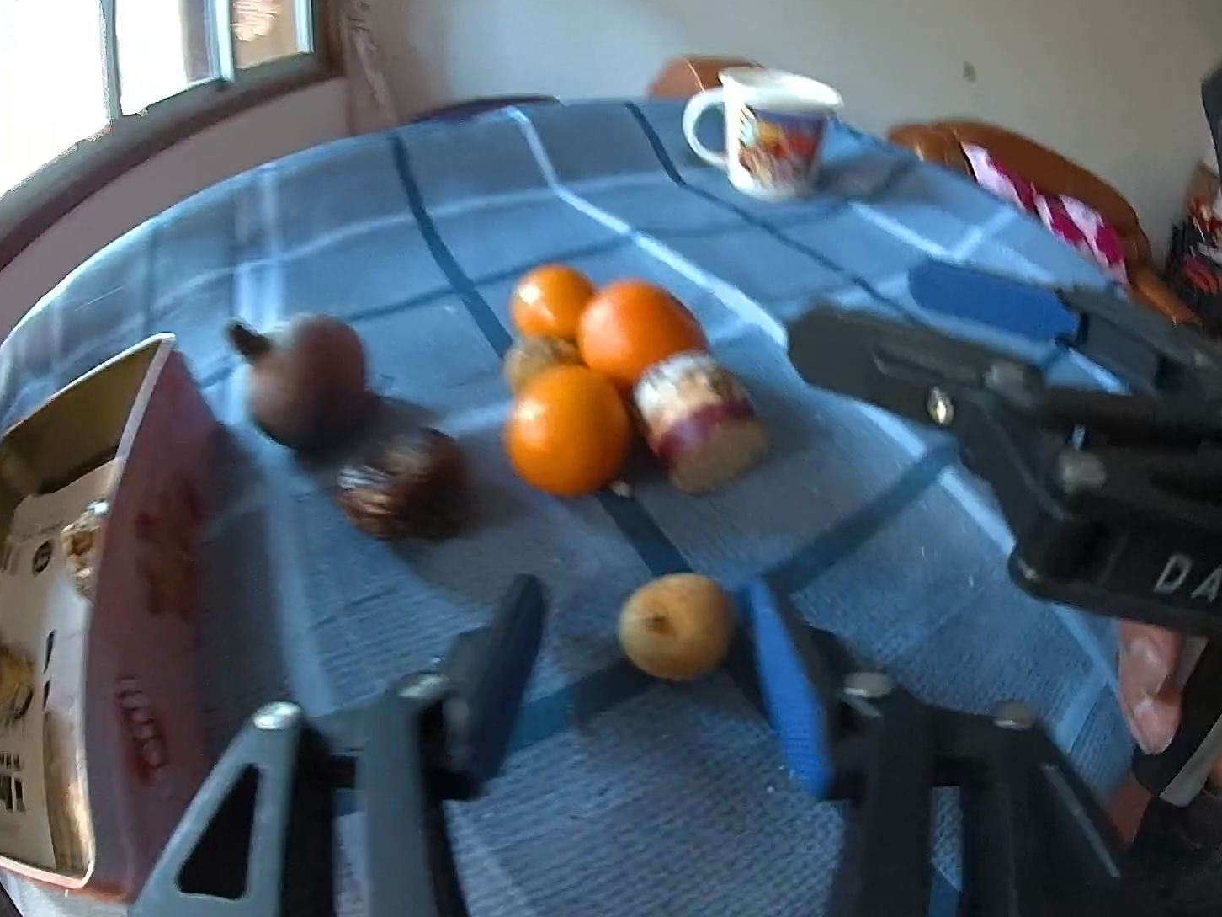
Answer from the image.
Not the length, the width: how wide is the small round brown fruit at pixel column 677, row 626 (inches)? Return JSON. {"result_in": 1.0}
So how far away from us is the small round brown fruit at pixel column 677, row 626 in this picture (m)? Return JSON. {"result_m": 0.107}
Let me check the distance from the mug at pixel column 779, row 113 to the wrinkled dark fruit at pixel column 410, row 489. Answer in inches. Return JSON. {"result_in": 14.1}
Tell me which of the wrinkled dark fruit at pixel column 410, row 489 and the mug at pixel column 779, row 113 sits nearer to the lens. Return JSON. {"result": "wrinkled dark fruit"}
